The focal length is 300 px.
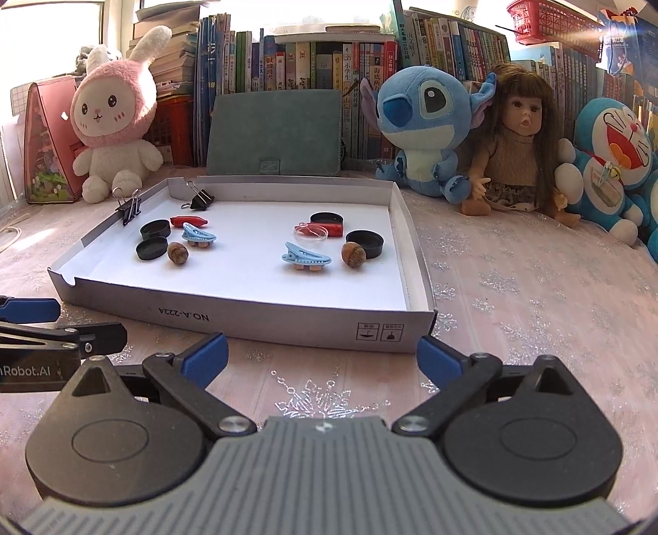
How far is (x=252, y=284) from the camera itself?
0.760 ft

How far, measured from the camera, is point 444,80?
319 millimetres

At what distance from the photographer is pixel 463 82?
442 mm

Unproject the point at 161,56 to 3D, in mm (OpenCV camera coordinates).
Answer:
(-286, -360, 391)

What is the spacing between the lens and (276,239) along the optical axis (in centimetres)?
28.9

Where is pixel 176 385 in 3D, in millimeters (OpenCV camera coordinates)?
(-38, 32, 69)

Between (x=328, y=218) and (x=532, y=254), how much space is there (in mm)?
235

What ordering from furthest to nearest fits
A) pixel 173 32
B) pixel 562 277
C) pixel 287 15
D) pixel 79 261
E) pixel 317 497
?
1. pixel 287 15
2. pixel 173 32
3. pixel 562 277
4. pixel 79 261
5. pixel 317 497

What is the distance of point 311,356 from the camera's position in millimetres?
177

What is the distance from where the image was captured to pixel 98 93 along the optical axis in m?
0.318

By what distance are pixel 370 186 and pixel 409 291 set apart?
0.173 m

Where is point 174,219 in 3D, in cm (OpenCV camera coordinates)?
(-16.3, -4.7, 30.3)

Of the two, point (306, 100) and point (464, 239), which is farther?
point (306, 100)

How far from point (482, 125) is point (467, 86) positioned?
12.2cm

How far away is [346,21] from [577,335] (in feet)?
2.503

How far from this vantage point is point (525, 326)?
196 mm

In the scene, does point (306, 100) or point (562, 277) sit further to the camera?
point (306, 100)

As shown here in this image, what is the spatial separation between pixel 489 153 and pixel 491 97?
0.086 metres

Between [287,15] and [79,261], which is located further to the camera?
[287,15]

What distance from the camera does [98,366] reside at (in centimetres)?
6.8

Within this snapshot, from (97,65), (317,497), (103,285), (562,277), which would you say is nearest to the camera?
(317,497)

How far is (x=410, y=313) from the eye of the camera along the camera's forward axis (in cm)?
16.1

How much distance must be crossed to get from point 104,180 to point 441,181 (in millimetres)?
524
